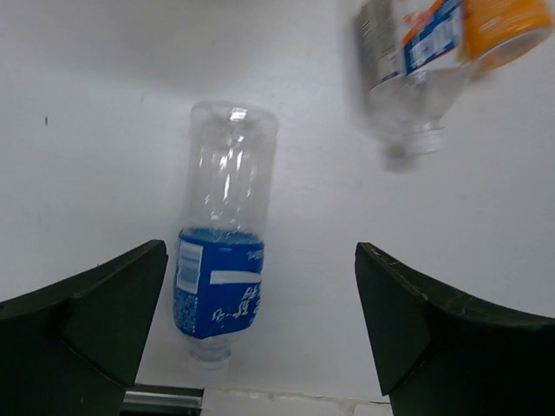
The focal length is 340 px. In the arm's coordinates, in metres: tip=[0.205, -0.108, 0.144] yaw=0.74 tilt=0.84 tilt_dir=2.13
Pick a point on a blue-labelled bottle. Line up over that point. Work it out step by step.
Blue-labelled bottle: at (220, 244)
Where the gripper would land: (233, 220)
Gap right in the picture ≈ -0.014 m
Gap up in the picture ≈ -0.011 m
Picture right, in the arm's axes = (cos(yaw), sin(yaw)) = (cos(0.74), sin(0.74)) = (0.738, 0.674)
Picture up, in the arm's axes = (-sin(yaw), cos(yaw)) = (-0.674, 0.738)
Move = gap right × picture right + gap up × picture up = -0.014 × (0.738, 0.674) + (-0.011) × (-0.674, 0.738) = (-0.003, -0.018) m
Target = tip + move = (0.205, -0.108) + (-0.003, -0.018) = (0.202, -0.126) m
Distance to move = √((-0.003)² + (-0.018)²) = 0.018 m
Lined up to begin with (within 0.02 m)? 0.018 < 0.02, so yes
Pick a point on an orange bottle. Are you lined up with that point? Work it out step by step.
Orange bottle: at (504, 29)
Where the gripper would land: (233, 220)
Gap right in the picture ≈ 0.190 m
Gap up in the picture ≈ 0.142 m
Picture right, in the arm's axes = (cos(yaw), sin(yaw)) = (cos(0.74), sin(0.74)) = (0.738, 0.674)
Picture up, in the arm's axes = (-sin(yaw), cos(yaw)) = (-0.674, 0.738)
Move = gap right × picture right + gap up × picture up = 0.190 × (0.738, 0.674) + 0.142 × (-0.674, 0.738) = (0.045, 0.233) m
Target = tip + move = (0.205, -0.108) + (0.045, 0.233) = (0.250, 0.125) m
Distance to move = √(0.045² + 0.233²) = 0.237 m
Lined up (within 0.02 m)? 0.237 ≥ 0.02, so no
